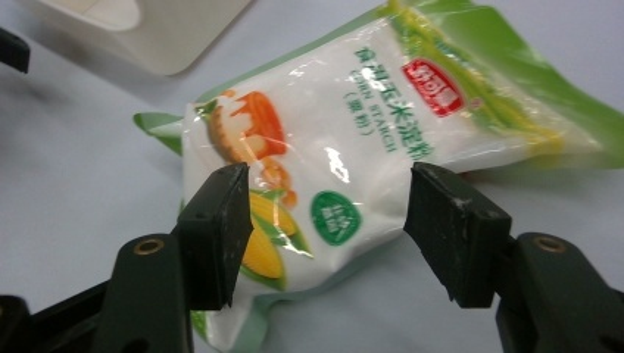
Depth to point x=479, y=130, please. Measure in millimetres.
148
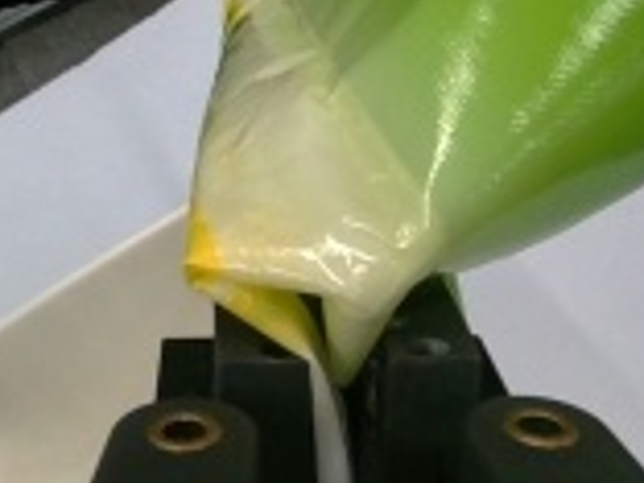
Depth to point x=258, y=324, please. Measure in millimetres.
87
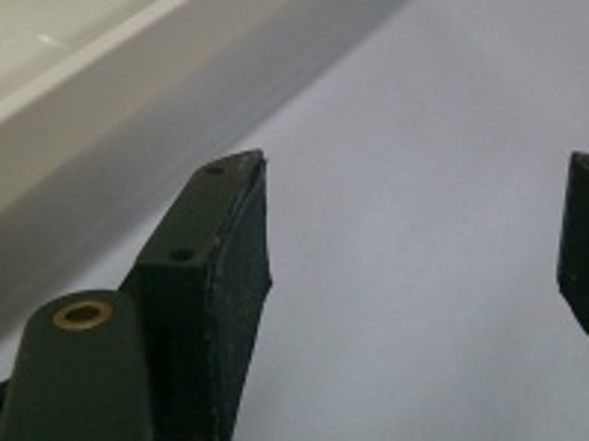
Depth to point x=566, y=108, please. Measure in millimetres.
203
